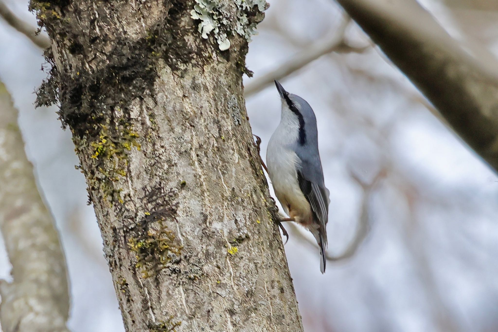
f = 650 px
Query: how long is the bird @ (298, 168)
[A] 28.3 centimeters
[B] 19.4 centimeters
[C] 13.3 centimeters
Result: C
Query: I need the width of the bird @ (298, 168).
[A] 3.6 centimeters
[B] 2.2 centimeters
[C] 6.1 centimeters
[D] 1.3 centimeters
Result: A
